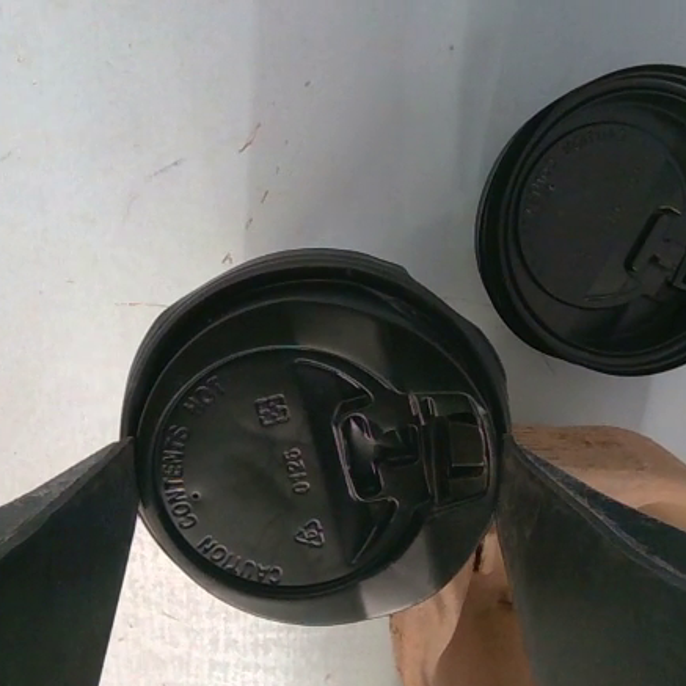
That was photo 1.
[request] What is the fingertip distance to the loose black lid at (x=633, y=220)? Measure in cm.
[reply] Close to 14.2cm.
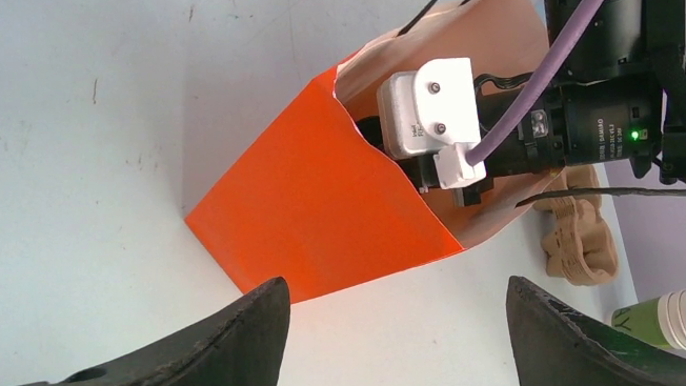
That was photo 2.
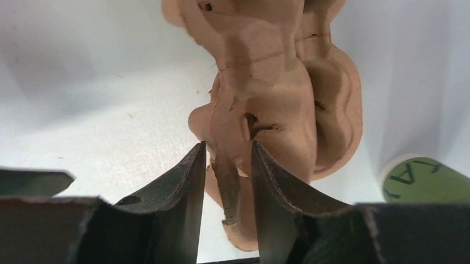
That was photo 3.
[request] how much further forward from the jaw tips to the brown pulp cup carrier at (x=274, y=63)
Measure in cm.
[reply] 3.1cm ahead.
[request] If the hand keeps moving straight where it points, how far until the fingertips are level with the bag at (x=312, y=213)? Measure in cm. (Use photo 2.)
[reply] 11.1cm forward.
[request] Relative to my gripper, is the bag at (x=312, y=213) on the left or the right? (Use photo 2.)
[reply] left
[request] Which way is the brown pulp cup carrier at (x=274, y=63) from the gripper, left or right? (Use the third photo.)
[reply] Right.
